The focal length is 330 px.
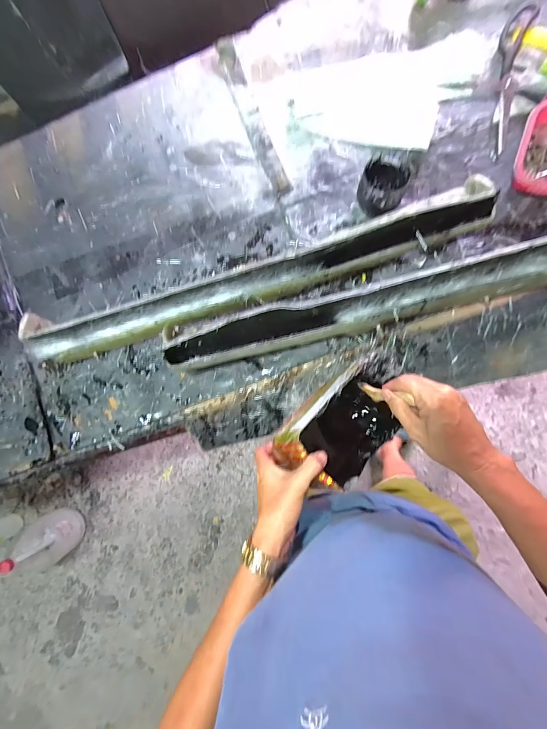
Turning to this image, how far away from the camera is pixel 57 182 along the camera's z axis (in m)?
0.674

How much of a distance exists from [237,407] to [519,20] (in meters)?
0.828

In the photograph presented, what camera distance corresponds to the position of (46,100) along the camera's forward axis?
99.3 centimetres

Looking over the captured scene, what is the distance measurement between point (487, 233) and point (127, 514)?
1.486 metres

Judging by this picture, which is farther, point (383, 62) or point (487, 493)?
point (383, 62)

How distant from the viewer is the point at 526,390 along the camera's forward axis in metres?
1.292

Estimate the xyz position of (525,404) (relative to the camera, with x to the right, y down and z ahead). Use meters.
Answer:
(0.983, 0.156, 1.287)

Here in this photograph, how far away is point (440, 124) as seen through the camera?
0.575m

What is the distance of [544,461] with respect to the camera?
1.265 meters

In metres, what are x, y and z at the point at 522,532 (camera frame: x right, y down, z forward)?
(0.237, 0.160, 0.315)

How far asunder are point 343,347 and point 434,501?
0.371 meters

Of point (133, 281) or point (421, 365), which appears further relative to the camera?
point (133, 281)

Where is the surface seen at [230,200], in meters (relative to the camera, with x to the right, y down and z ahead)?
(-0.083, -0.313, 0.630)

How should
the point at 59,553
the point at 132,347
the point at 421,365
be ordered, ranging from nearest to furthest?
the point at 421,365 → the point at 132,347 → the point at 59,553

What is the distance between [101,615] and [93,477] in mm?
543

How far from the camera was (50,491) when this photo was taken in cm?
135.9

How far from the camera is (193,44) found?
3.278ft

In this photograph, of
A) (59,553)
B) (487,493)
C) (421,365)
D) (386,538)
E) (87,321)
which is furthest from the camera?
(59,553)

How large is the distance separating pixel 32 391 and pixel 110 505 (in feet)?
2.929

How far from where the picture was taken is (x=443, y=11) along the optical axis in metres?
0.589

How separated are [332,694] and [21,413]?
2.229ft

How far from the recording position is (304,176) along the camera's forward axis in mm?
610

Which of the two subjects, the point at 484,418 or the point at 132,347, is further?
the point at 484,418
